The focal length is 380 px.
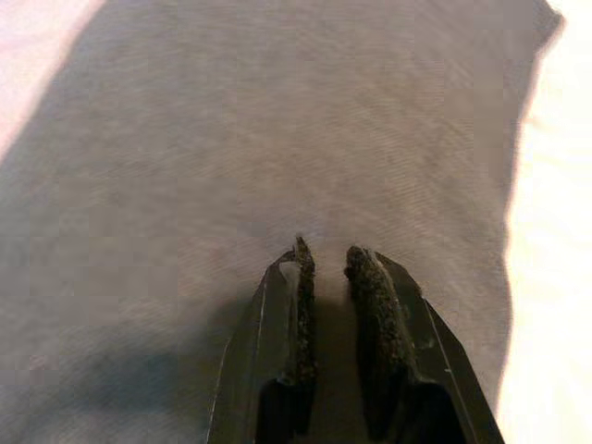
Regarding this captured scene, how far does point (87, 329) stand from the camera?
95 millimetres

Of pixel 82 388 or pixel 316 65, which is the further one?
pixel 316 65

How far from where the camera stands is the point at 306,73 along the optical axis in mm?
137

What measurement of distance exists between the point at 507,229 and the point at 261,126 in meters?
0.110

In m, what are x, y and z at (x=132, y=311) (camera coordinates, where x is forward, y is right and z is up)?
(0.097, -0.042, -0.024)

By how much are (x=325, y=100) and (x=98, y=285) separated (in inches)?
3.70

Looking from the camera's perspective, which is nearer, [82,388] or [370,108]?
[82,388]

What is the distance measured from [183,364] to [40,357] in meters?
0.035

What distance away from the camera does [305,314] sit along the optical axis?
3.04 inches

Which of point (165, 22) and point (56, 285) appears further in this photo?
point (165, 22)

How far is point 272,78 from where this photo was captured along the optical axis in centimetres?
13.6

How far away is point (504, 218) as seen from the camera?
0.156 m

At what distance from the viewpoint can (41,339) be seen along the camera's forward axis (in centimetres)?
9.3

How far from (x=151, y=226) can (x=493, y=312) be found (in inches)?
4.68

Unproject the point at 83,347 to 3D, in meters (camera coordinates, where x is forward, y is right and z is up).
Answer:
(0.093, -0.053, -0.032)

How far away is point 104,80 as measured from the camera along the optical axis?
0.139 metres

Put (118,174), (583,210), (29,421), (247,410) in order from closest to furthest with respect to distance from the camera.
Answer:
(247,410) → (29,421) → (118,174) → (583,210)

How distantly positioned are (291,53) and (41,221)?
0.101 meters

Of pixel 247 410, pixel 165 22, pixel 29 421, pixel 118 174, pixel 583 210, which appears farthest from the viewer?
pixel 583 210

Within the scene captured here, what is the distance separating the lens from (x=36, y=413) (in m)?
0.088

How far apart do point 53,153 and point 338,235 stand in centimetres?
9.9

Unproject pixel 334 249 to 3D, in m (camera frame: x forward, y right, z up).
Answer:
(0.113, 0.011, -0.010)

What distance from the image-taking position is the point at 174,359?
0.093 m
